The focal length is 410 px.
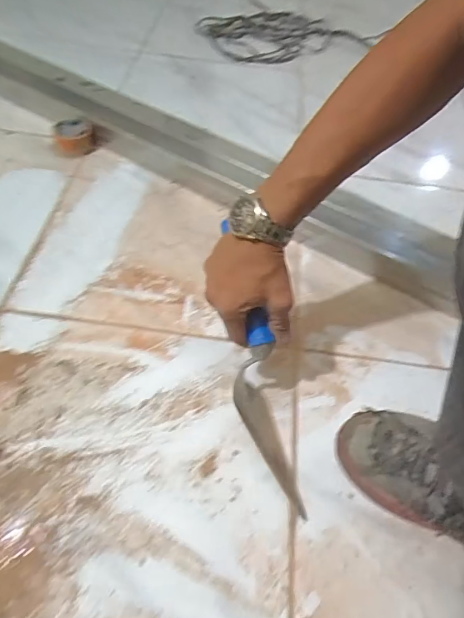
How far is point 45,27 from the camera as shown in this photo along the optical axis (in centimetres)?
102.5

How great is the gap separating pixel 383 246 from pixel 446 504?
37.4 cm

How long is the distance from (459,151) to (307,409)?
0.880 m

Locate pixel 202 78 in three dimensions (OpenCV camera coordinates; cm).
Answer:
(-6.7, -52.7, 94.3)

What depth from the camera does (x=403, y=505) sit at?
1.392 feet

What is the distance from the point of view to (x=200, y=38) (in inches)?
41.11

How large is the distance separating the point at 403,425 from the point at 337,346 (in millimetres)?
140

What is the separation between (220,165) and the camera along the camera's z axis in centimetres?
69.7

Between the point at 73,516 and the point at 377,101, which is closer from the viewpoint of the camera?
the point at 377,101

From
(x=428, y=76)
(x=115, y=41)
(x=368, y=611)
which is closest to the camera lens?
(x=428, y=76)

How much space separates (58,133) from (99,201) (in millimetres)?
167

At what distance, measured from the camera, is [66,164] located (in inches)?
29.10

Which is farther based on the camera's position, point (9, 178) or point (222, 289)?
point (9, 178)

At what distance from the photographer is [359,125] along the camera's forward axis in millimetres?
360

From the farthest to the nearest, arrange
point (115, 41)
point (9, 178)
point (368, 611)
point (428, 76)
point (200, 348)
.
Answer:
1. point (115, 41)
2. point (9, 178)
3. point (200, 348)
4. point (368, 611)
5. point (428, 76)

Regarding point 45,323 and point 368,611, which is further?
point 45,323

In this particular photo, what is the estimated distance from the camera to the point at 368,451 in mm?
441

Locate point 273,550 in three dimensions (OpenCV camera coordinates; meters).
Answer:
(0.042, 0.244, 0.416)

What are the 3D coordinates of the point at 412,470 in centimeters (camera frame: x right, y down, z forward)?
(18.4, 16.5, 42.1)

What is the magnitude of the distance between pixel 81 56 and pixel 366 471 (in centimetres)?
114.0

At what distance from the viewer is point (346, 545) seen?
422 millimetres

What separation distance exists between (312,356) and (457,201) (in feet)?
1.505

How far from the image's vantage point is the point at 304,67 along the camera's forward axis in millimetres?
1002
